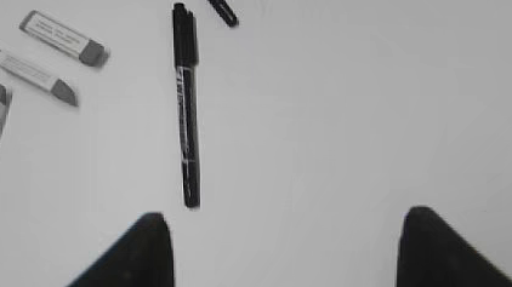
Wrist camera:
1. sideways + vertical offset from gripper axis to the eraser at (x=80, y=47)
Left by 13.3 cm, down by 4.1 cm.
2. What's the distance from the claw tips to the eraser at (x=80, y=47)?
Roughly 32.2 cm.
